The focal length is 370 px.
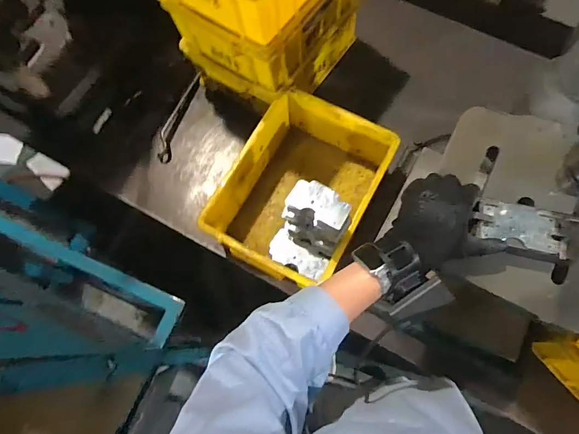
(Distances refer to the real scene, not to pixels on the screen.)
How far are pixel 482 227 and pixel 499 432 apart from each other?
1038 mm

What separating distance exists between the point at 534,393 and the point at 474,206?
0.53m

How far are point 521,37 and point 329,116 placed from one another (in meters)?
0.80

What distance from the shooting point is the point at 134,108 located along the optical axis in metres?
0.92

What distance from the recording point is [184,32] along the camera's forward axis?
75.6 centimetres

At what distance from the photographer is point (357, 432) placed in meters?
0.30

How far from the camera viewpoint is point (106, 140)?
35.33 inches

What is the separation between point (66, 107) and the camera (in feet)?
2.82

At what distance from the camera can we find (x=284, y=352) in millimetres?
361

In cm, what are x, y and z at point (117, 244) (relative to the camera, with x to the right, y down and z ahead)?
(-66.7, 10.6, 151.3)

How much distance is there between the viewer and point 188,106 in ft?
2.94

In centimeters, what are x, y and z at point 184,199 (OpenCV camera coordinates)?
(-23.0, -3.9, 84.4)

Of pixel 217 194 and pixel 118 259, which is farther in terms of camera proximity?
pixel 118 259

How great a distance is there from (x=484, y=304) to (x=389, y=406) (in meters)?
0.32

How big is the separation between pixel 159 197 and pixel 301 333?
58.3 cm

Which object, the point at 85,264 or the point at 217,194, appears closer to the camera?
the point at 217,194

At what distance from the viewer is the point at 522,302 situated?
44.6 cm

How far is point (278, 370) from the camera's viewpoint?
35.0 centimetres

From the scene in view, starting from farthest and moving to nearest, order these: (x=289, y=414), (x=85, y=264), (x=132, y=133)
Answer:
(x=132, y=133), (x=85, y=264), (x=289, y=414)

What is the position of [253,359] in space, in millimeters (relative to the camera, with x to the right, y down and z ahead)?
(-32, 131, 348)

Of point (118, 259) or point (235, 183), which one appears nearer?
point (235, 183)

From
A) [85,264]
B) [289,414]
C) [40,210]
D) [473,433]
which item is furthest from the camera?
[40,210]

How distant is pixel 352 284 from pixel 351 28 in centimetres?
68.9
